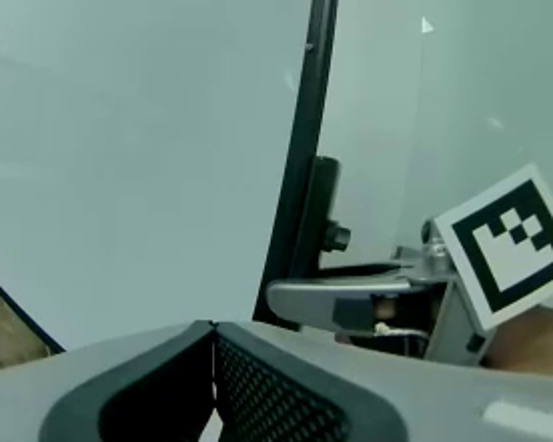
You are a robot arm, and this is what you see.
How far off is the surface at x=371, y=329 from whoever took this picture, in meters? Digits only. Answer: 0.201
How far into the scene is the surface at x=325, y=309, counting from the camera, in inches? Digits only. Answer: 8.2
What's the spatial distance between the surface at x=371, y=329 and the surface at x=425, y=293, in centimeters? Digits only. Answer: 4.2
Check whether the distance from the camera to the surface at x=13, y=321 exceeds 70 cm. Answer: yep
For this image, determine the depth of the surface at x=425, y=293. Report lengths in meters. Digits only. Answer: 0.189
